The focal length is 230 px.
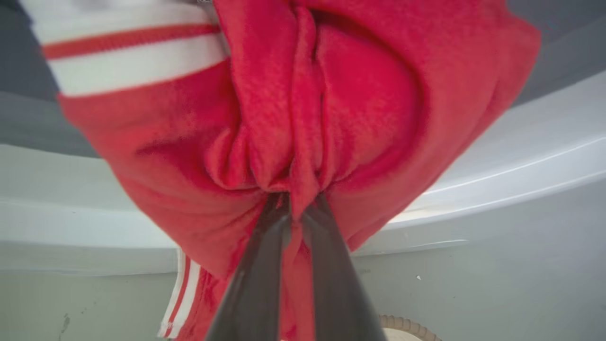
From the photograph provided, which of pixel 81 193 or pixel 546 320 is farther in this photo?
pixel 546 320

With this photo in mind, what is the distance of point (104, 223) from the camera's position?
15.5 cm

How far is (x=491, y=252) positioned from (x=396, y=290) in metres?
0.19

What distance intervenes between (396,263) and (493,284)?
0.540 feet

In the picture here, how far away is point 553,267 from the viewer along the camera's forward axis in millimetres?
386

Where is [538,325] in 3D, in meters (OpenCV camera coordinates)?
(0.375, 0.257, 0.340)

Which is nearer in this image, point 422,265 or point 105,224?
point 105,224

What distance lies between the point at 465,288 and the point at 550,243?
0.20 metres

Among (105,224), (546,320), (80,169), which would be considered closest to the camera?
(80,169)

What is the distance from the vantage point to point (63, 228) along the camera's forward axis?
14.6 cm

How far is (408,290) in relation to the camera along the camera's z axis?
1.210 feet

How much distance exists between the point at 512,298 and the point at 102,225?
0.55 metres

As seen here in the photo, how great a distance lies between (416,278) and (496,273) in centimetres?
14.3

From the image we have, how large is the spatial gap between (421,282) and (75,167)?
448 millimetres

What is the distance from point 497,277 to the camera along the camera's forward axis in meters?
0.38

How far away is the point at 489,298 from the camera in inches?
14.25

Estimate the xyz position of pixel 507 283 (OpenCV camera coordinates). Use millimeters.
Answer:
(344, 202, 373)

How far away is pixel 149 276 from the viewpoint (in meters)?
0.37

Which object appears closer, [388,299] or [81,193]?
[81,193]

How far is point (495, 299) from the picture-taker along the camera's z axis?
1.185 feet

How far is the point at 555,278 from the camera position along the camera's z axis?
0.38 m

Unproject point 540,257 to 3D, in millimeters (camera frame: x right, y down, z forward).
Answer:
(428, 169, 395)

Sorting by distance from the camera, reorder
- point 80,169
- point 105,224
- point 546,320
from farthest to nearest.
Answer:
point 546,320, point 105,224, point 80,169
